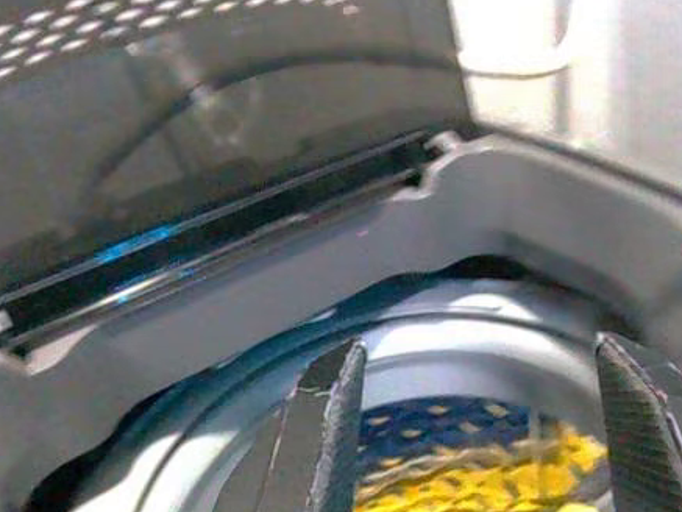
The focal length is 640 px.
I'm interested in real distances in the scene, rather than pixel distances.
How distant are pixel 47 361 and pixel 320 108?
0.819 ft

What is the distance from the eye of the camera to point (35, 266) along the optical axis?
42.5cm

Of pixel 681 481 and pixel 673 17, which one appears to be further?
pixel 673 17

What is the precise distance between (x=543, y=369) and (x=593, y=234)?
0.141m

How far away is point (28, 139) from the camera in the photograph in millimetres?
400

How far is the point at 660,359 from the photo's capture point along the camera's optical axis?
0.294 ft

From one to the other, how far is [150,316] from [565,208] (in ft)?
0.984

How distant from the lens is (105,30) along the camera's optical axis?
398 millimetres

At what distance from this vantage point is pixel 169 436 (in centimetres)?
48.7

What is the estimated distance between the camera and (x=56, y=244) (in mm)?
427

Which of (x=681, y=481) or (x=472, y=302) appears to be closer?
(x=681, y=481)

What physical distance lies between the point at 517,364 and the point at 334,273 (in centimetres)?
18.2

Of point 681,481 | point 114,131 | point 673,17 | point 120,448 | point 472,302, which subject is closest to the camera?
point 681,481

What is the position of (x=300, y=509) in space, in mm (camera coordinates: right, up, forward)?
(-5, -28, 71)

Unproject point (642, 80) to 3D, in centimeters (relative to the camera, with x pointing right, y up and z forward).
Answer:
(38.5, 22.5, 78.6)

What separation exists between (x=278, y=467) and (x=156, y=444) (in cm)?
44.0

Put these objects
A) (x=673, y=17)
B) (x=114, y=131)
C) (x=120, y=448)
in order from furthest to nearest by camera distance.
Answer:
(x=673, y=17) → (x=120, y=448) → (x=114, y=131)

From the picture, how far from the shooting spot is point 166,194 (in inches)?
17.65

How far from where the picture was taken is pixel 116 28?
400mm

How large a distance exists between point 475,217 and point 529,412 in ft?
0.652

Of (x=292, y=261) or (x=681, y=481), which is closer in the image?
(x=681, y=481)

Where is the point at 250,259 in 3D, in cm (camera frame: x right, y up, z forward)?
(-6.4, -0.3, 46.0)

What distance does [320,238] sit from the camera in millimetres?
473
